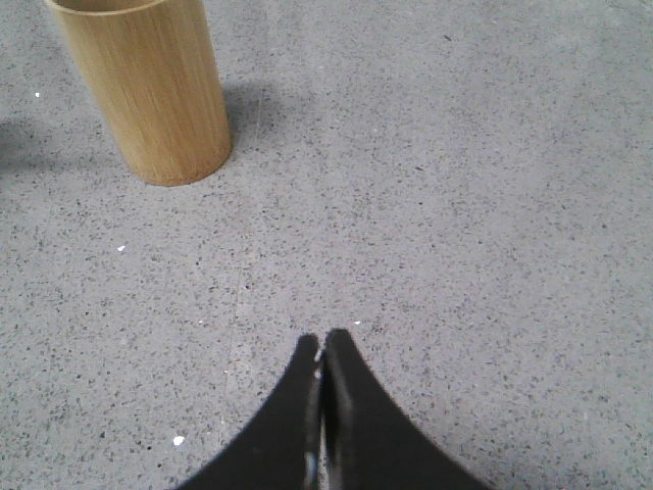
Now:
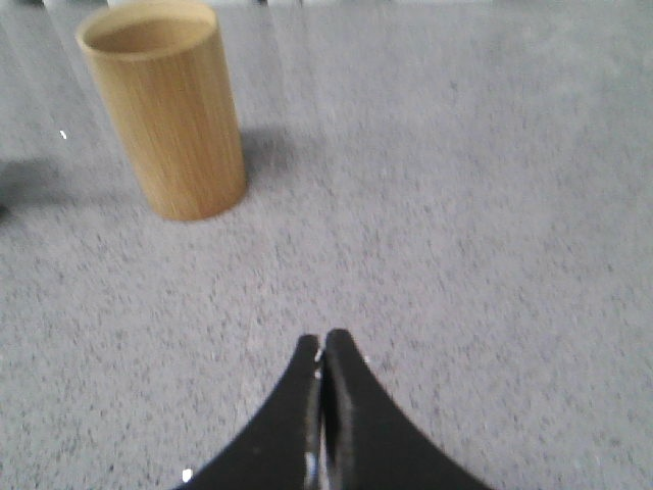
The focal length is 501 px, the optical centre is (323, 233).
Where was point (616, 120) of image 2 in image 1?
[614, 73]
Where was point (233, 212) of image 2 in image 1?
[217, 175]
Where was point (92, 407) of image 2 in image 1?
[79, 376]
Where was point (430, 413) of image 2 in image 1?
[420, 374]
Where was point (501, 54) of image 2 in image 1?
[496, 3]
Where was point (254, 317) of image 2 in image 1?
[242, 283]
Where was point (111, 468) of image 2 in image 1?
[102, 435]
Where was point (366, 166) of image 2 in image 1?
[356, 125]
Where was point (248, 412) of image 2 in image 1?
[238, 378]
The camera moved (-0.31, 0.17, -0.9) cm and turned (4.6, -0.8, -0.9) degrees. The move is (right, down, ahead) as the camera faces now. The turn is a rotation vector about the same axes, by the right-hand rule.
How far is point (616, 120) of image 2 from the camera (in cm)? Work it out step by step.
In image 1: (614, 73)
Lens distortion: small
With the camera's turn undone = (614, 73) rotated by (-4.6, 0.8, 0.9) degrees = (619, 120)
Disparity in x = 619 - 616 = 3 px, too small to triangulate
Depth ≈ 44.7 cm
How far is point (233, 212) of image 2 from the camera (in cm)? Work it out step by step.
In image 1: (217, 175)
Lens distortion: small
With the camera's turn undone = (217, 175) rotated by (-4.6, 0.8, 0.9) degrees = (226, 214)
Disparity in x = 226 - 233 = -7 px, too small to triangulate
Depth ≈ 37.9 cm
